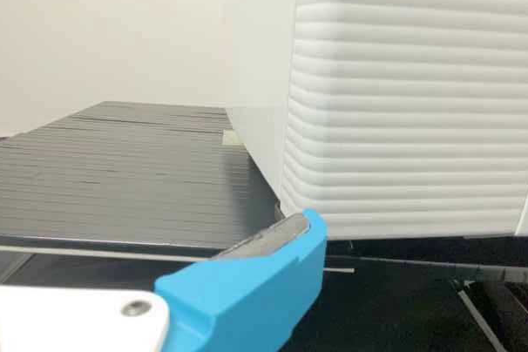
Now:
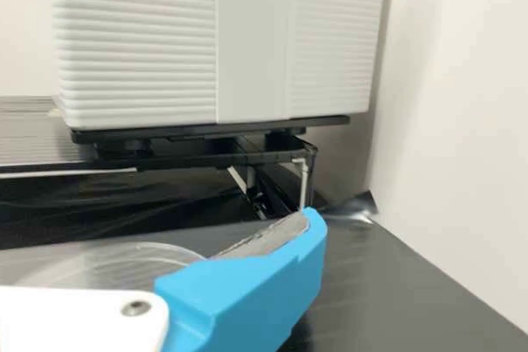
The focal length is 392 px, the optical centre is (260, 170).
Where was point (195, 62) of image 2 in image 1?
[509, 144]
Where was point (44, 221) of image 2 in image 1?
hidden
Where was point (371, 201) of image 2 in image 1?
out of view
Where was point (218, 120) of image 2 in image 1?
[516, 233]
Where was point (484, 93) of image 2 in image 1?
out of view
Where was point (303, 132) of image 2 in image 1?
out of view
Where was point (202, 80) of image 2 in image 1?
[512, 173]
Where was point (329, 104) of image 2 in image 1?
out of view
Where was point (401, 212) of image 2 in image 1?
out of view
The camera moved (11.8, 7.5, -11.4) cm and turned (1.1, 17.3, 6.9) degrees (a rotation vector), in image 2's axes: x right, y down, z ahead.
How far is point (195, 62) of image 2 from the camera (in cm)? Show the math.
Match in image 1: (509, 144)
Lens distortion: small
Without the rotation = (509, 144) rotated by (-1.1, -17.3, -6.9) degrees = (362, 135)
Shift in x = 362 - 195 = 167 px
Pixels from centre = 362 - 260 = 102 px
Depth = (focal length × move right - pixels from centre × move ahead) / shift = (392 × 11.8 - 102 × (-11.4)) / 167 = (4625.6 - (-1162.8)) / 167 = 5788.4 / 167 = 34.7 cm
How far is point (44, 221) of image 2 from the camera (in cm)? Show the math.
Match in image 1: hidden, so can't triangulate
Estimated depth ≈ 65.3 cm
